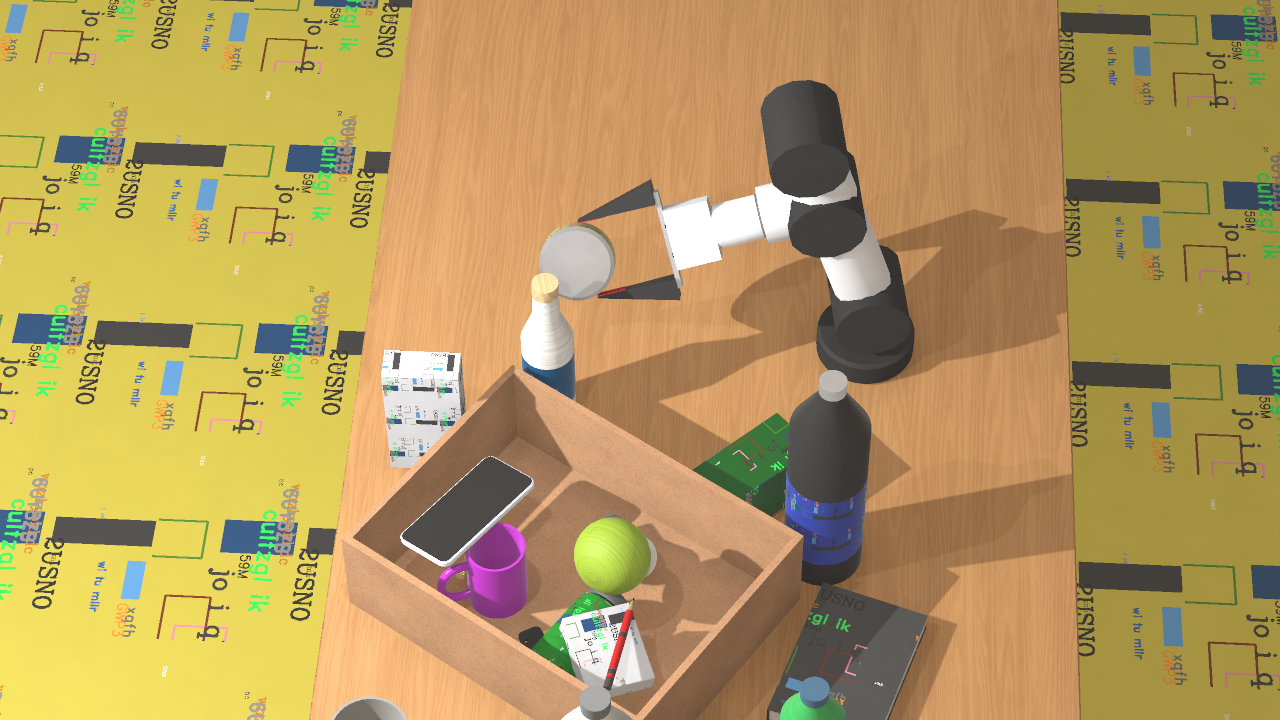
What's the depth of the phone at x=467, y=511 in this frame (meters)?
=> approximately 3.55 m
Distance between the pen at x=619, y=647 and the can at x=578, y=260 please
[meters]
=> approximately 0.46 m
Quick one: depth of the bottle at x=548, y=339 (meters)?
=> approximately 3.62 m
What's the depth to the pen at x=619, y=647 (meters)?
=> approximately 3.44 m
